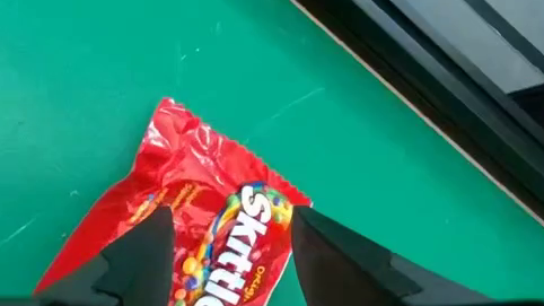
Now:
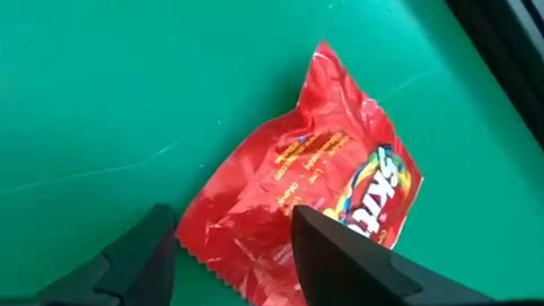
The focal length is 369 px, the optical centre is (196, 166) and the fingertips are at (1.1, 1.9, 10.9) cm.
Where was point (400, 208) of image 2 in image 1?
[280, 240]
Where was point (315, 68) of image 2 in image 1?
[157, 125]
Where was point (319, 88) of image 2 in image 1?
[163, 144]
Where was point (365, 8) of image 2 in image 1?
[222, 48]
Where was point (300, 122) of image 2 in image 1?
[146, 181]
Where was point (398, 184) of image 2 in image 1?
[273, 218]
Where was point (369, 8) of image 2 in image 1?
[228, 47]
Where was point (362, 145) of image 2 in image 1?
[220, 190]
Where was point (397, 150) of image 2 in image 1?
[272, 183]
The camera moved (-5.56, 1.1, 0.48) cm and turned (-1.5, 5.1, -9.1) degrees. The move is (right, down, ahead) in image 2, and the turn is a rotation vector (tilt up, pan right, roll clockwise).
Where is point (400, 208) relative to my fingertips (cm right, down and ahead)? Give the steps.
Match in image 1: (280, 240)
Lens distortion: small
Corrected for the turn = (280, 240) rotated by (1.5, -5.1, 9.1) degrees = (234, 239)
Disparity in x = 234 − 400 = -166 px
Pixels from centre = 234 − 196 = 38 px
Depth = (focal length × move right − pixels from centre × move ahead) / disparity = (369 × (-5.56) − 38 × 0.48) / (-166) = (-2051.64 − 18.24) / (-166) = -2069.88 / (-166) = 12.5 cm
Right of the camera = (x − centre x) × depth / focal length = (400 − 196) × 12.5 / 369 = 6.9 cm
Down from the camera = (y − centre y) × depth / focal length = (208 − 166) × 12.5 / 369 = 1.4 cm
From the fingertips = (right, down, depth) − fingertips = (6.9, 1.4, 12.5) − (1.1, 1.9, 10.9) = (5.8, -0.5, 1.6) cm
If I closed now, would that point be between the fingertips? no
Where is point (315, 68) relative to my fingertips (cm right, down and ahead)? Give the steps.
Match in image 1: (157, 125)
Lens distortion: small
Corrected for the turn = (157, 125) rotated by (1.5, -5.1, 9.1) degrees = (131, 106)
Disparity in x = 131 − 315 = -184 px
Pixels from centre = 131 − 196 = -65 px
Depth = (focal length × move right − pixels from centre × move ahead) / disparity = (369 × (-5.56) − (-65) × 0.48) / (-184) = (-2051.64 − (-31.2)) / (-184) = -2020.44 / (-184) = 11.0 cm
Right of the camera = (x − centre x) × depth / focal length = (315 − 196) × 11.0 / 369 = 3.5 cm
Down from the camera = (y − centre y) × depth / focal length = (68 − 166) × 11.0 / 369 = -2.9 cm
From the fingertips = (right, down, depth) − fingertips = (3.5, -2.9, 11.0) − (1.1, 1.9, 10.9) = (2.4, -4.8, 0.1) cm
If I closed now, would that point be between the fingertips? no
